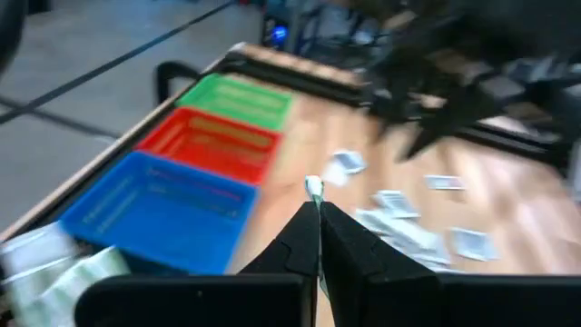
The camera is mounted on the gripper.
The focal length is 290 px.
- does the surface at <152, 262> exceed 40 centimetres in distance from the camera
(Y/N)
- N
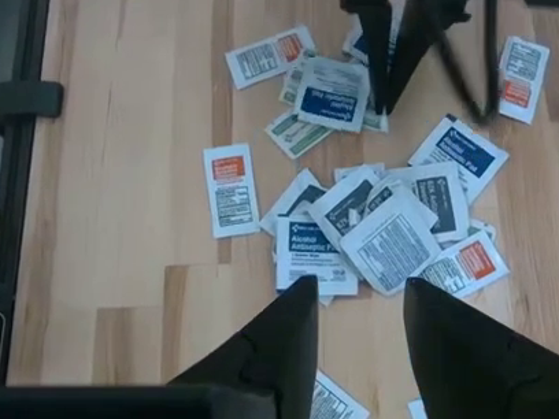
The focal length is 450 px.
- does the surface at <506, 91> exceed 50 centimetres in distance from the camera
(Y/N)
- N
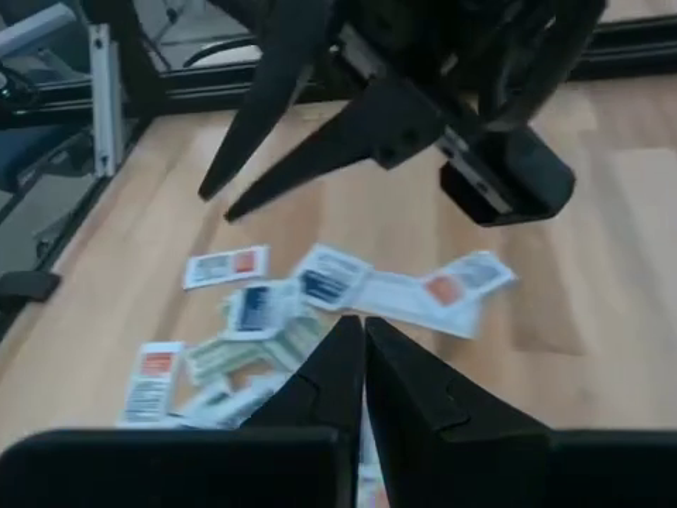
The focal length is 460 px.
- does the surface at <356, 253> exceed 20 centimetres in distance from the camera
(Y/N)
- Y
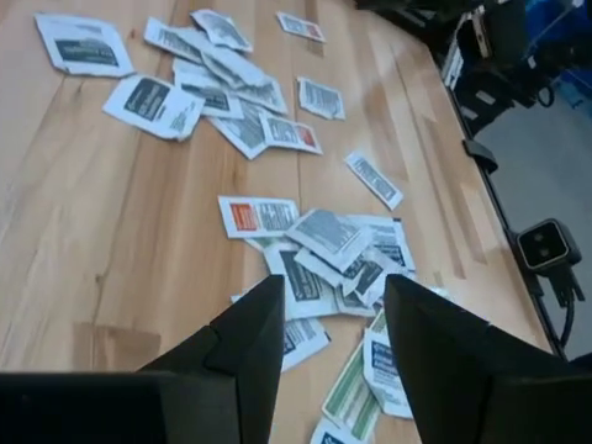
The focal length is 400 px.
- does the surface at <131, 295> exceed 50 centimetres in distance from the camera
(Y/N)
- N
